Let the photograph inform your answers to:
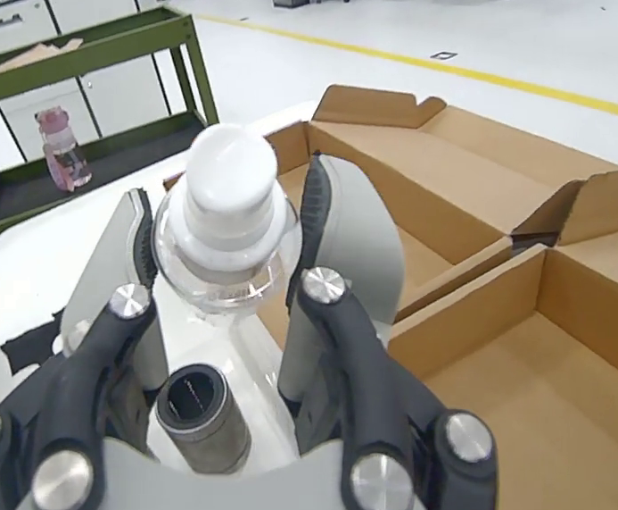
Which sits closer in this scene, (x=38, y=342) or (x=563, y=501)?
(x=563, y=501)

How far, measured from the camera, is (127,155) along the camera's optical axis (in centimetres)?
115.2

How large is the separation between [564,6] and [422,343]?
3246 mm

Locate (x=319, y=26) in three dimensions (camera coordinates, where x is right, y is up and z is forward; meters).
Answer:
(0.089, 1.838, 3.257)

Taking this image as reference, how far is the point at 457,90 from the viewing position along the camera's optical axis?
6.630 ft

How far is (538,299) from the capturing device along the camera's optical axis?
0.37 m

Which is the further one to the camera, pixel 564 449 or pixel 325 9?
pixel 325 9

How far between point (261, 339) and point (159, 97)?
6.775ft

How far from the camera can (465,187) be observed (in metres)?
0.44

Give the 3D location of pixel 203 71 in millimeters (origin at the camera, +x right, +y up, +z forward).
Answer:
(-230, 396, 857)

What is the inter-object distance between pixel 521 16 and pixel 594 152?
161.4cm

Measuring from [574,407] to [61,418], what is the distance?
343 mm

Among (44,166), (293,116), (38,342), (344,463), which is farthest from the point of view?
(44,166)

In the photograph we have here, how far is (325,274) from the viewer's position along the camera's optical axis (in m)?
0.10

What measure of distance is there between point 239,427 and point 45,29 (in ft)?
6.09

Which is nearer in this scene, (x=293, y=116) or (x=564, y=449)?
(x=564, y=449)

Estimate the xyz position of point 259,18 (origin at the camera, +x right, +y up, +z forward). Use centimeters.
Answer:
(-48.1, 228.7, 382.8)

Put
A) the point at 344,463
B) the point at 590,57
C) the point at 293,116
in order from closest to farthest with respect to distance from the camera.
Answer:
the point at 344,463 → the point at 293,116 → the point at 590,57

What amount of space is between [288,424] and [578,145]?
1.65 metres

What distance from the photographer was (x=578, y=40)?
2.23 m

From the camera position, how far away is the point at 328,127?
548 millimetres

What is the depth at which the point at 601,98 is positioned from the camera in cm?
177.2

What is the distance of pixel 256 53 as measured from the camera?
302.3cm
